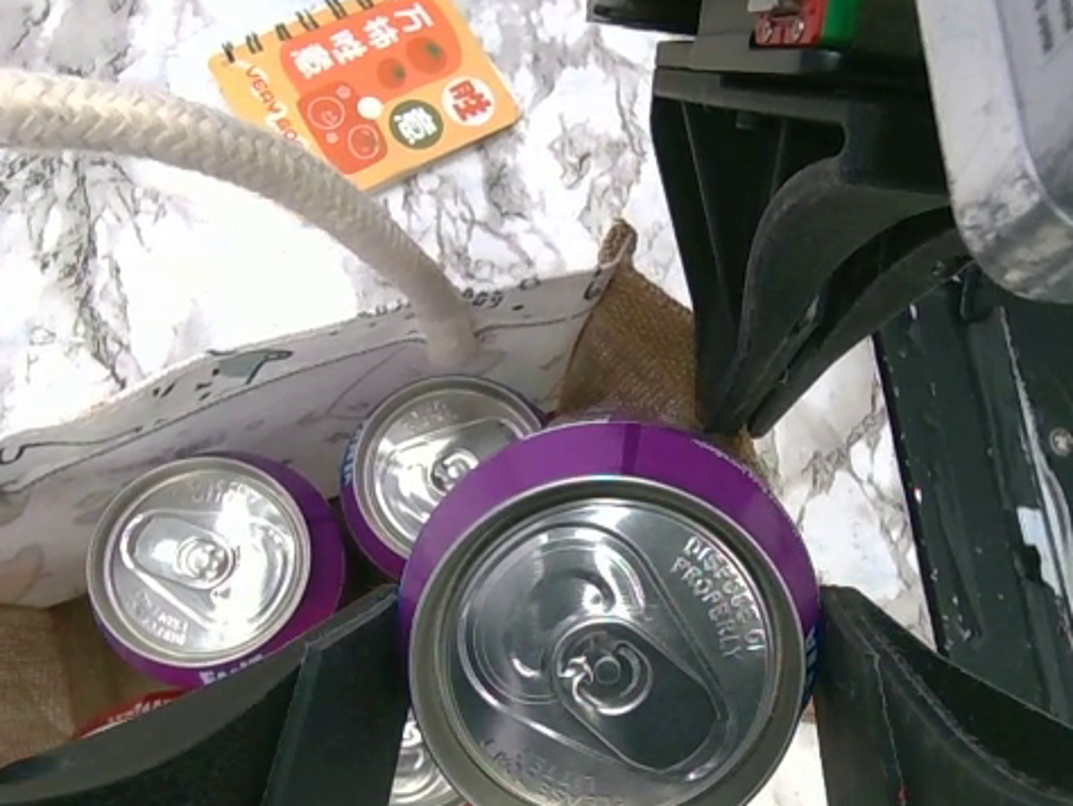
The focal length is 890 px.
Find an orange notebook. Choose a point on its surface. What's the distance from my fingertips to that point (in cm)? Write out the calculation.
Where the fingertips would meet: at (612, 609), depth ≈ 14.9 cm
Orange notebook: at (365, 75), depth ≈ 37.1 cm
Ahead = object depth - fingertip depth = 37.1 - 14.9 = 22.2 cm
Right of the fingertips ≈ -11.5 cm
Down from the fingertips ≈ -19.7 cm
Distance = √(ahead² + right² + down²) = √(22.2² + (-11.5)² + (-19.7)²) = 31.8 cm
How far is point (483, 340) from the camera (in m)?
0.240
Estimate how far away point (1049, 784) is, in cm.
6.9
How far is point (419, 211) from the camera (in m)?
0.376
